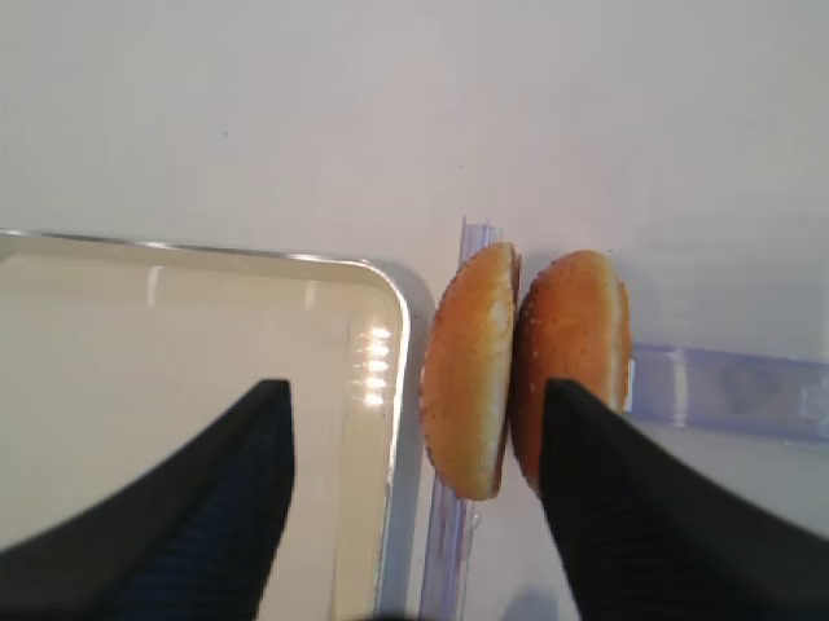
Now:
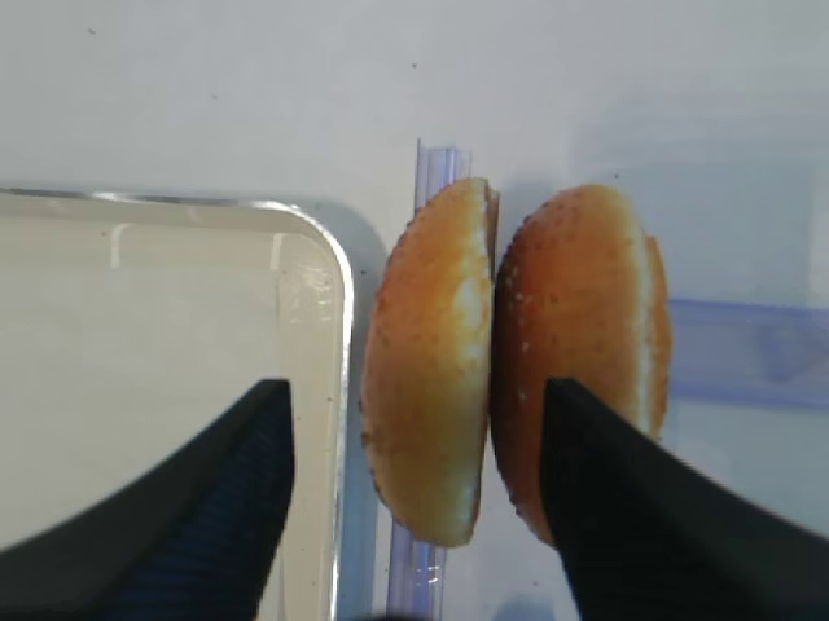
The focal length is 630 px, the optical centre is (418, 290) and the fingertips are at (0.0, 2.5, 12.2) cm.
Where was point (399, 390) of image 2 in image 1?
[450, 371]
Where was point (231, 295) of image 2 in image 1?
[312, 329]
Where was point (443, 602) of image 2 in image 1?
[466, 589]
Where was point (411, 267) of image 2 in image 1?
[460, 295]
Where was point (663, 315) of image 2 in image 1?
[627, 330]
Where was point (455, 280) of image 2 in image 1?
[489, 301]
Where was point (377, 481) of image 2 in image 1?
[429, 445]
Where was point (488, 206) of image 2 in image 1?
[513, 260]
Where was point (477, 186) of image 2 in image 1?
[506, 247]
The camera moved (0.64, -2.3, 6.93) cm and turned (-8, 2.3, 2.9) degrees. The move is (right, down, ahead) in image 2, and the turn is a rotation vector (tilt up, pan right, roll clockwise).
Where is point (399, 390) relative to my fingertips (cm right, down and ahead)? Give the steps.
In image 1: (450, 371)
Lens distortion: small
With the camera's turn undone = (450, 371) rotated by (8, -2.3, -2.9) degrees = (426, 282)
Shift in y = 282 - 390 = -108 px
Pixels from centre = 282 - 290 = -8 px
Depth = (focal length × move down - pixels from centre × move ahead) / shift = (630 × (-2.3) - (-8) × 6.93) / (-108) = (-1449 - (-55.44)) / (-108) = -1393.56 / (-108) = 12.9 cm
Right of the camera = (x - centre x) × depth / focal length = (399 - 418) × 12.9 / 630 = -0.4 cm
Down from the camera = (y - centre y) × depth / focal length = (390 - 290) × 12.9 / 630 = 2.0 cm
Offset = (right, down, depth) - fingertips = (-0.4, 2.0, 12.9) - (0.0, 2.5, 12.2) = (-0.4, -0.5, 0.7) cm
Between the fingers? maybe
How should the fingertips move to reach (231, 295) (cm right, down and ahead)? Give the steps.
In image 1: (312, 329)
Lens distortion: small
With the camera's turn undone = (312, 329) rotated by (8, -2.3, -2.9) degrees = (286, 247)
Shift in x = 286 - 231 = 55 px
Pixels from centre = 286 - 418 = -132 px
Depth = (focal length × move right - pixels from centre × move ahead) / shift = (630 × 0.64 - (-132) × 6.93) / 55 = (403.2 - (-914.76)) / 55 = 1317.96 / 55 = 24.0 cm
Right of the camera = (x - centre x) × depth / focal length = (231 - 418) × 24.0 / 630 = -7.1 cm
Down from the camera = (y - centre y) × depth / focal length = (295 - 290) × 24.0 / 630 = 0.2 cm
Offset = (right, down, depth) - fingertips = (-7.1, 0.2, 24.0) - (0.0, 2.5, 12.2) = (-7.1, -2.3, 11.8) cm
Between the fingers? no
